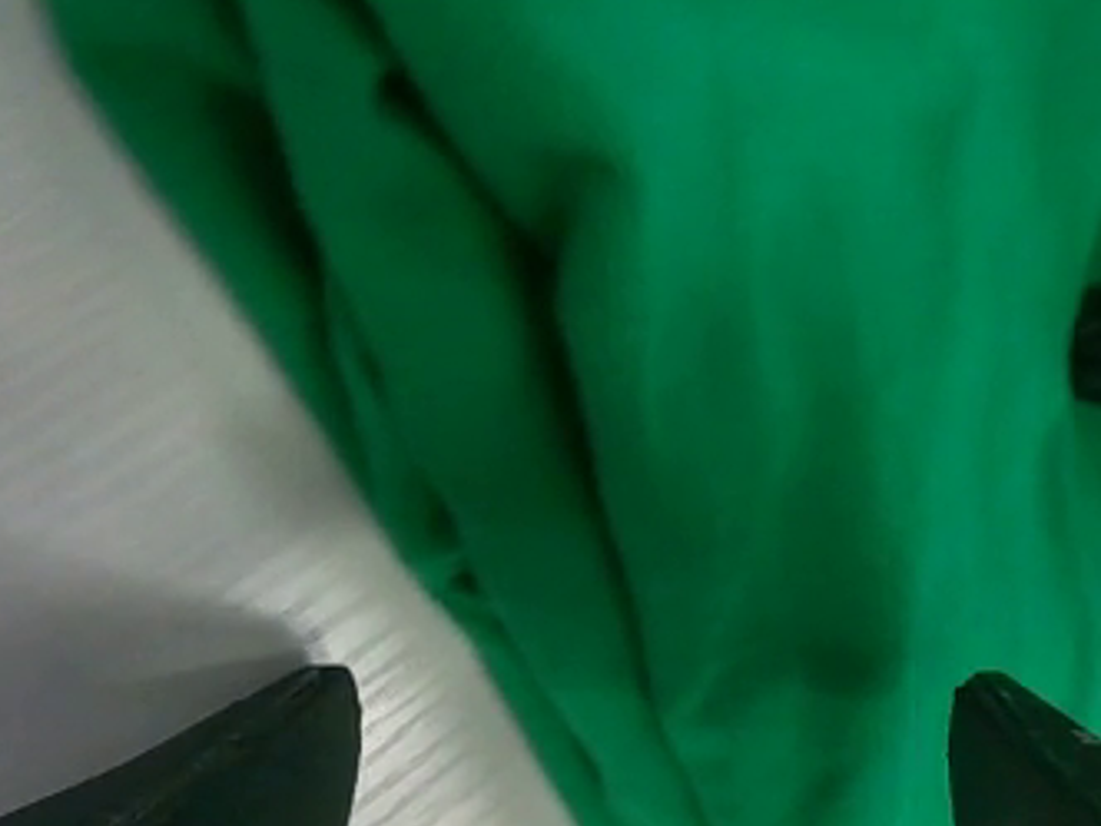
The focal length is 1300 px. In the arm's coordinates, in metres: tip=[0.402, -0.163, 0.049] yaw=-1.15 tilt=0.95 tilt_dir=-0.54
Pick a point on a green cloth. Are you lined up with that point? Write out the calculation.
Green cloth: at (661, 121)
Where the gripper would land if lowered vertically: (641, 695)
Gap right in the picture ≈ -0.011 m
Gap up in the picture ≈ 0.064 m
Picture right, in the arm's axes = (cos(yaw), sin(yaw)) = (cos(-1.15), sin(-1.15)) = (0.408, -0.913)
Picture up, in the arm's axes = (-sin(yaw), cos(yaw)) = (0.913, 0.408)
Move = gap right * picture right + gap up * picture up = -0.011 * (0.408, -0.913) + 0.064 * (0.913, 0.408) = (0.054, 0.036) m
Target = tip + move = (0.402, -0.163) + (0.054, 0.036) = (0.456, -0.127) m
Distance to move = sqrt(0.054^2 + 0.036^2) = 0.065 m
Lined up (within 0.02 m)? 0.065 >= 0.02, so no
